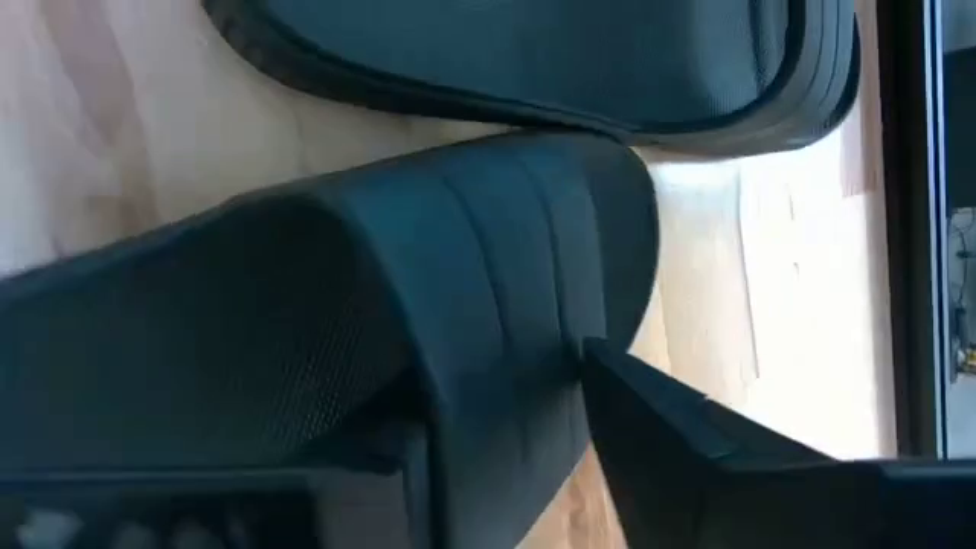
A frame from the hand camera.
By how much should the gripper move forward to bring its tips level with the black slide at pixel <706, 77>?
It's 7.3 centimeters.
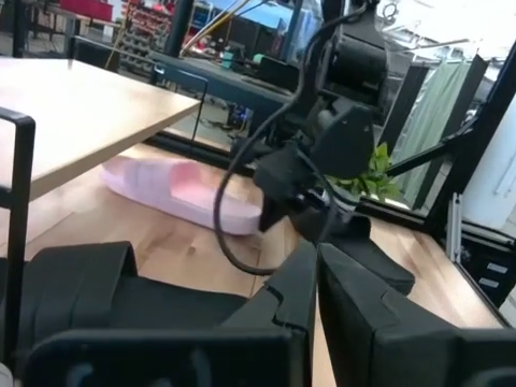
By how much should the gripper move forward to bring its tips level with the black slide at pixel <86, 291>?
It's 11.6 centimeters.
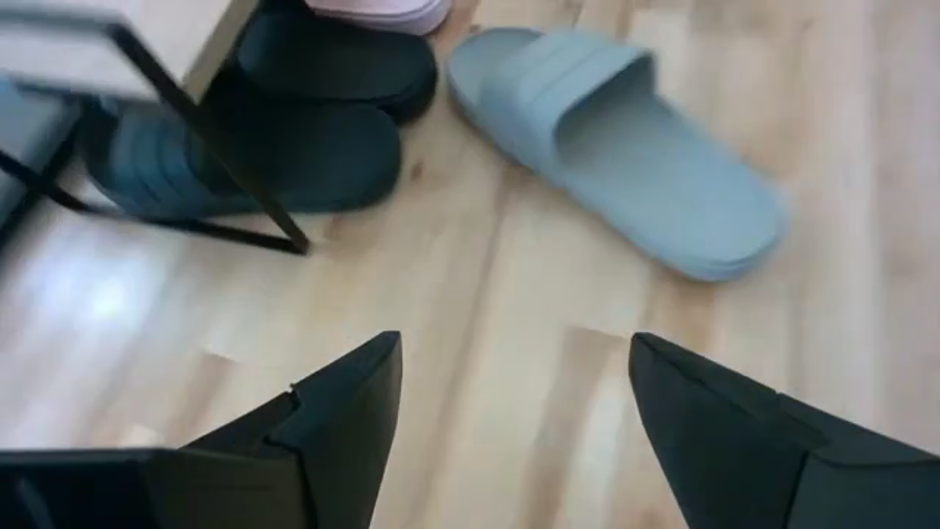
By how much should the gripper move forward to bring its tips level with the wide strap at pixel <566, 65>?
It's 22.5 centimeters.
